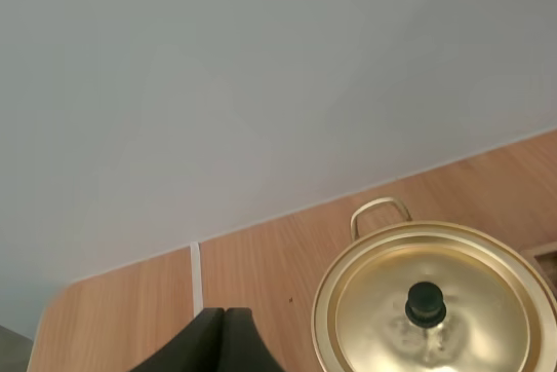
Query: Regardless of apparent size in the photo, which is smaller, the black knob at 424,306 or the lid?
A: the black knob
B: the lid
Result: A
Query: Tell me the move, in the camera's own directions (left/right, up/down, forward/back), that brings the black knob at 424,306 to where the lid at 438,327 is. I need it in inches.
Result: right by 0.6 inches, down by 0.7 inches, forward by 0.4 inches
